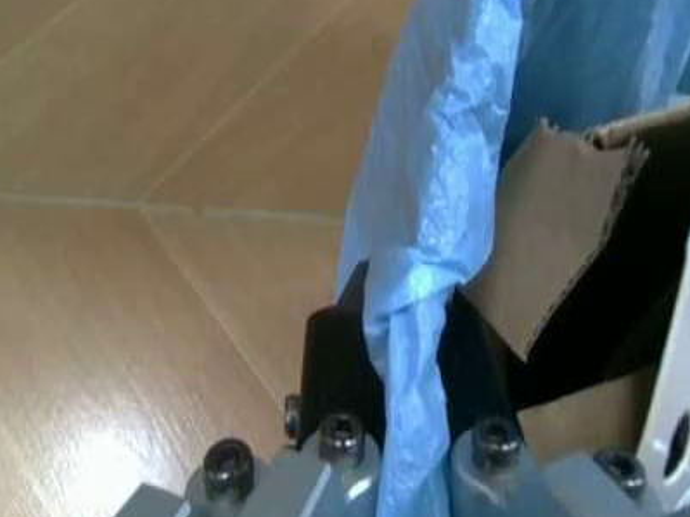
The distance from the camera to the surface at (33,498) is 34.3 centimetres.
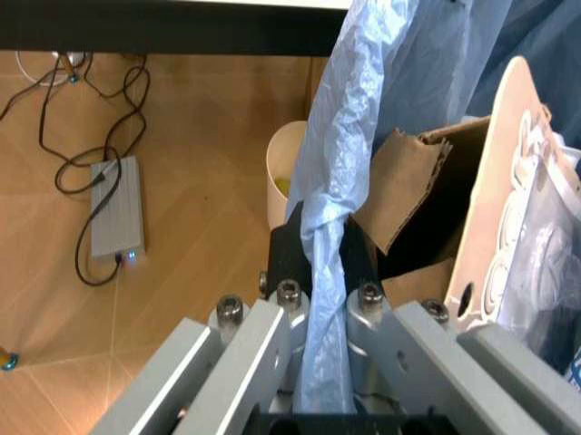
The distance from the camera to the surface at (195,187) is 98.6 centimetres.
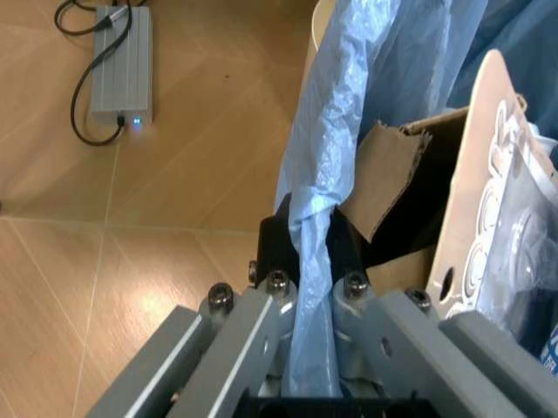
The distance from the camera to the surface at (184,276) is 64.2 centimetres.
